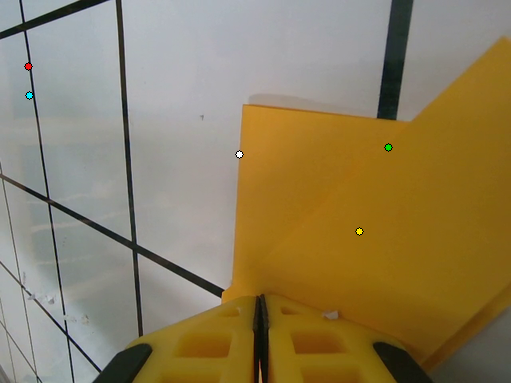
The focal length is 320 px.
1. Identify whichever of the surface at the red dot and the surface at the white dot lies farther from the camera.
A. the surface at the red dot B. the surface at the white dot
A
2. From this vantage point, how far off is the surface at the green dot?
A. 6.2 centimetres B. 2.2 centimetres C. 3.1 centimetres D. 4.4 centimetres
A
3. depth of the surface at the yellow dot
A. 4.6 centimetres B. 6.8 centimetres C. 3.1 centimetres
B
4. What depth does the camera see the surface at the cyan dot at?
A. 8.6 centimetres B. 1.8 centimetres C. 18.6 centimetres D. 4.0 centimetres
C
